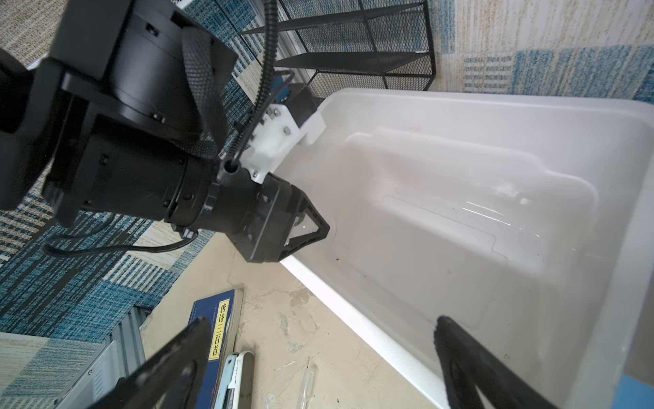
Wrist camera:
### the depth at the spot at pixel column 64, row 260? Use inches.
Somewhere near 18.8 in.

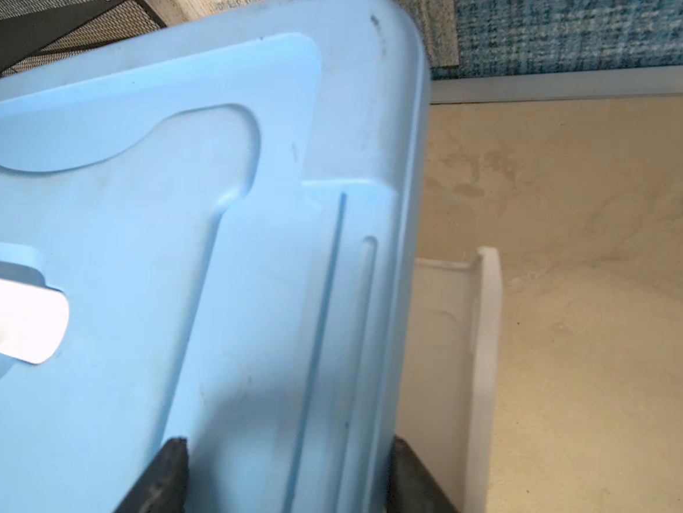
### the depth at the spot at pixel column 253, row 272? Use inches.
Somewhere near 4.0 in.

